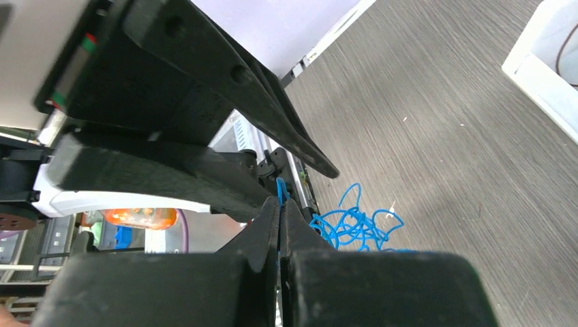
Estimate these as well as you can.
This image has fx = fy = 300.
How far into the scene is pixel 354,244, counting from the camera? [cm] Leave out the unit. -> 38.2
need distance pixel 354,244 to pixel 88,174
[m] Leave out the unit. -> 0.330
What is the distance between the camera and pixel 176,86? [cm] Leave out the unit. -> 13.3
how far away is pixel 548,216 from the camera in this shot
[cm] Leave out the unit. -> 25.6
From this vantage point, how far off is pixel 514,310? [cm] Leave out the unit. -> 25.5
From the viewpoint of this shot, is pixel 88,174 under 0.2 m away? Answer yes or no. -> yes
